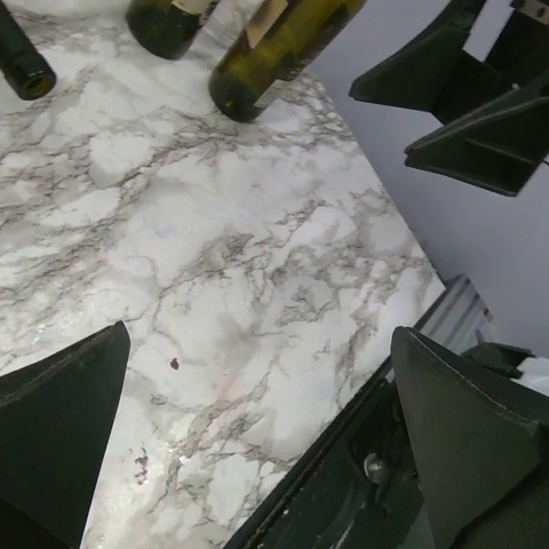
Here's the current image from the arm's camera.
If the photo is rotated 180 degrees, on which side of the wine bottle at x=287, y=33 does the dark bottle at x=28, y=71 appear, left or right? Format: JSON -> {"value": "right"}
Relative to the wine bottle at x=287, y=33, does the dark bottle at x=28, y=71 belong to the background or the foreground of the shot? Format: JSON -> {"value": "the foreground"}
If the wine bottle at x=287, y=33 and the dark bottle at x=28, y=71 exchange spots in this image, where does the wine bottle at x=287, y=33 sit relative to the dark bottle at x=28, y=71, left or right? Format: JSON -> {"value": "left"}
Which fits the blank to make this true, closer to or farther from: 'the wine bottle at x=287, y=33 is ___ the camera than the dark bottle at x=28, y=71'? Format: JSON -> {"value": "farther from"}
